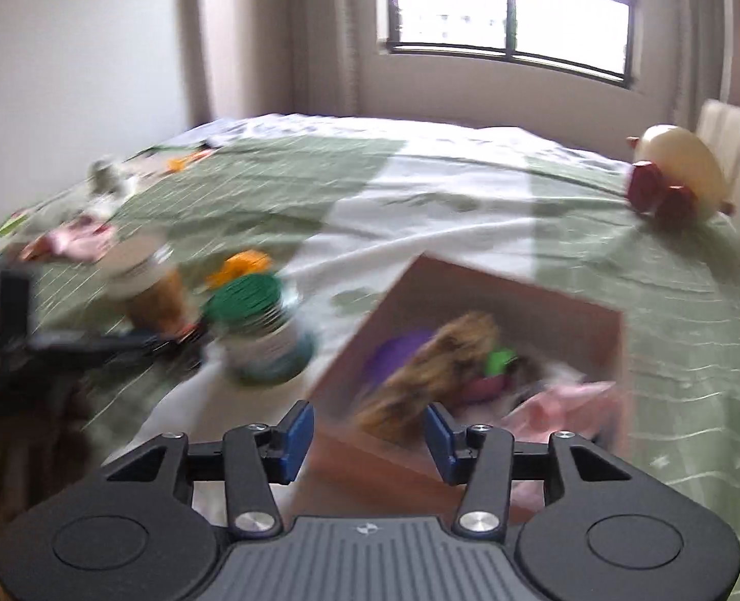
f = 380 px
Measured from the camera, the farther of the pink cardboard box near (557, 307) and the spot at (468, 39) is the spot at (468, 39).
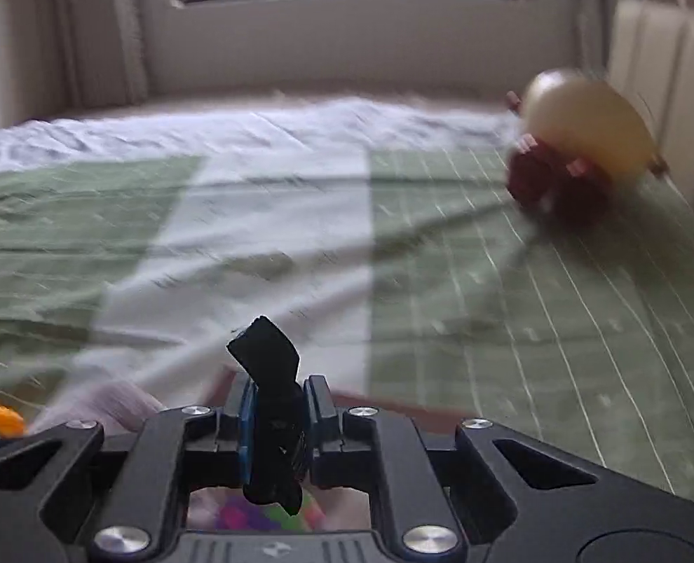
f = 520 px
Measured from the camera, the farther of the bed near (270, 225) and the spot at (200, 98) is the spot at (200, 98).
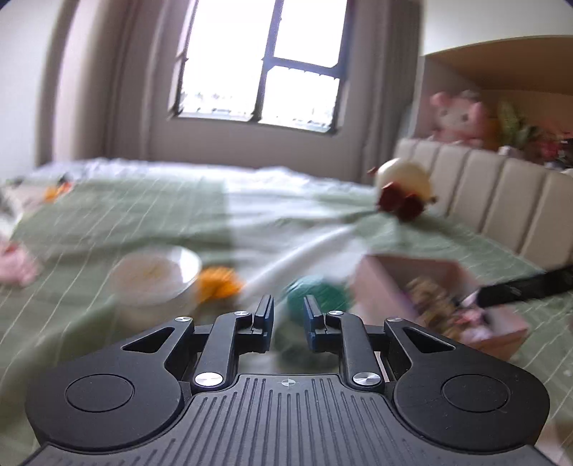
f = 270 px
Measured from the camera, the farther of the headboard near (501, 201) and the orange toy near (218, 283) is the headboard.
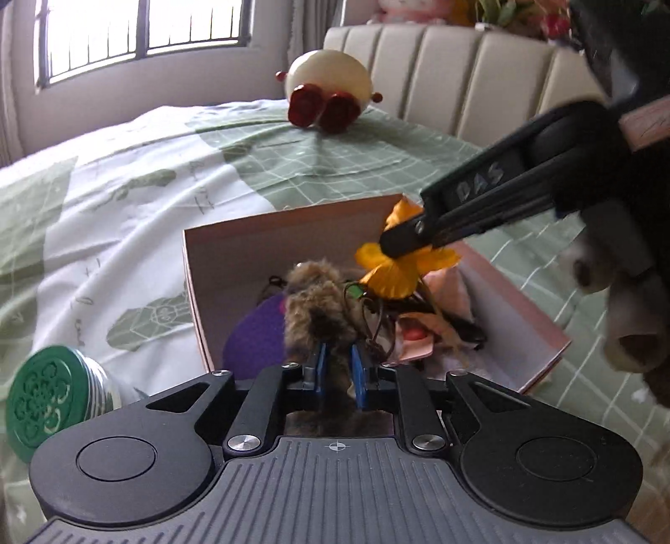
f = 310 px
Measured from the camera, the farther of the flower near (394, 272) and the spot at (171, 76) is the spot at (171, 76).
